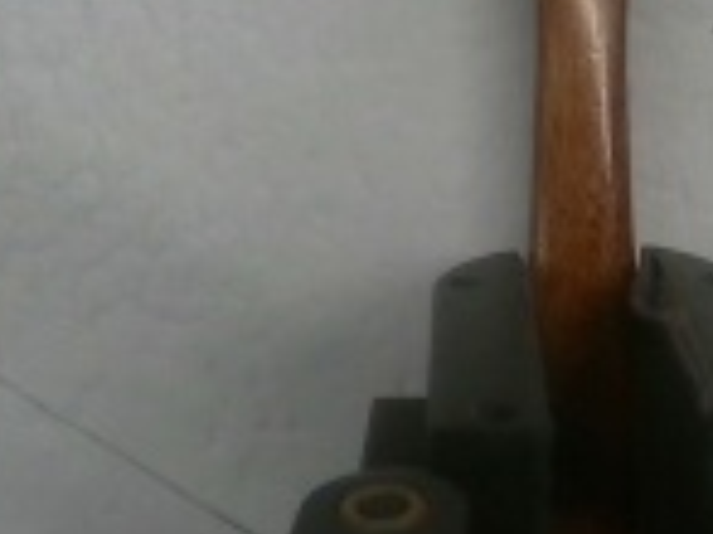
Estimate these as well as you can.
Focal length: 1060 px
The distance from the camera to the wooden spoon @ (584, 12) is 9.4 cm.
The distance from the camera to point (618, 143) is 9.6 cm.
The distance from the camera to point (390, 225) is 11.4 cm.
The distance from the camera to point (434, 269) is 11.3 cm.
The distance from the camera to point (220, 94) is 11.6 cm.
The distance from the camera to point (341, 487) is 7.1 cm.
